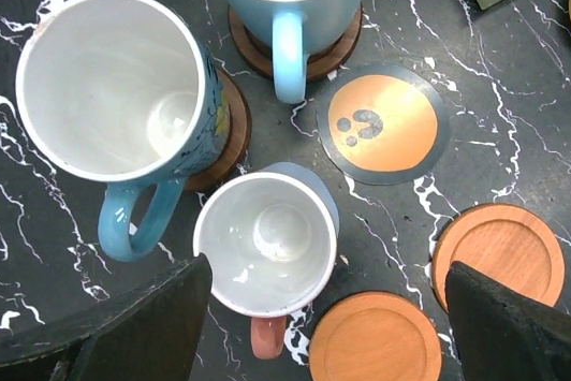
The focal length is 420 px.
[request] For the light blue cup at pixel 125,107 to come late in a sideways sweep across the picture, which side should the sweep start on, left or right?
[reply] right
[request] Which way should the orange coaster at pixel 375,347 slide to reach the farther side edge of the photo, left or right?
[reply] left
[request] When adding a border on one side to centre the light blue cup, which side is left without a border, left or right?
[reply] right
